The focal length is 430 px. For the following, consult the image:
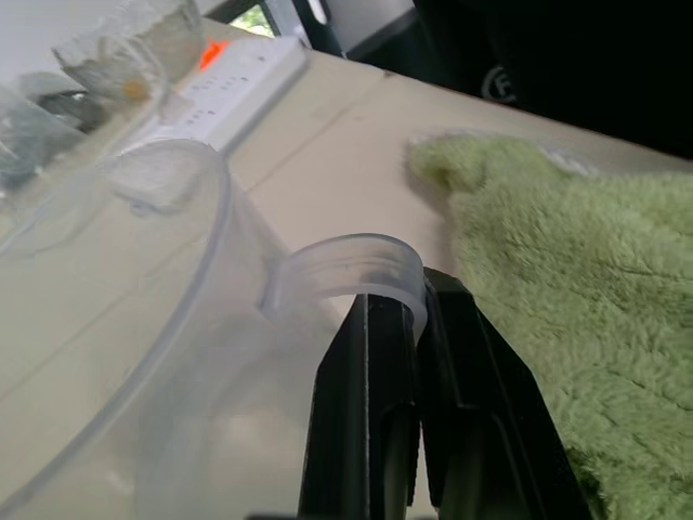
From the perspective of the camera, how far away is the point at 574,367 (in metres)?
0.115

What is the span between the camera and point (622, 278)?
12.1cm

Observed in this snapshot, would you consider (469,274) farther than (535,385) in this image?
Yes

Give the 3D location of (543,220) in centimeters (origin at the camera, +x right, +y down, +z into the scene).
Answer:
(6.5, -1.3, 14.0)

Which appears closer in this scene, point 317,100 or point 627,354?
point 627,354

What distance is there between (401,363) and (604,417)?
0.255ft

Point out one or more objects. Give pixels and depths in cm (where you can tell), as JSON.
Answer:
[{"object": "green towel", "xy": [573, 282], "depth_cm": 12.8}, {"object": "smaller clear cup", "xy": [119, 325]}]

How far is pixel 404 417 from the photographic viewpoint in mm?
60

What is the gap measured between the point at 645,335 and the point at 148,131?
15.02 inches

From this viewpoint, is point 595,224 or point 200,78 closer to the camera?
point 595,224

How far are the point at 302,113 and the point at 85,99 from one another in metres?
0.251

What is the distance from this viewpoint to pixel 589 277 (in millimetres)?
125

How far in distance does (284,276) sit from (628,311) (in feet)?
0.308

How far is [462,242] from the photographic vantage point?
0.544 ft

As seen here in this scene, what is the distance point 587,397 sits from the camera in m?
0.111

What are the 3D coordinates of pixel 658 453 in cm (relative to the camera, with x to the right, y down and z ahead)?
(7.8, 4.8, 10.5)

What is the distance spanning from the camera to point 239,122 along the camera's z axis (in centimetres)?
33.4

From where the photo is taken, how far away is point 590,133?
0.712 feet
